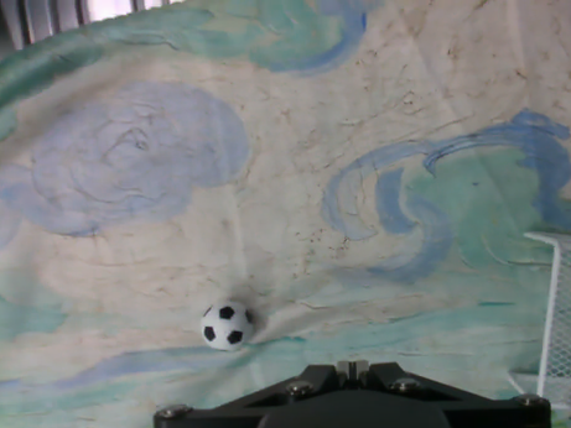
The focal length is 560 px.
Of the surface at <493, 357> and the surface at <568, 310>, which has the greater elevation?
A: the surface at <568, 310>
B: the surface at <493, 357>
A: the surface at <568, 310>
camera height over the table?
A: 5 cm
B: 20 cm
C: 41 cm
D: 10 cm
C: 41 cm
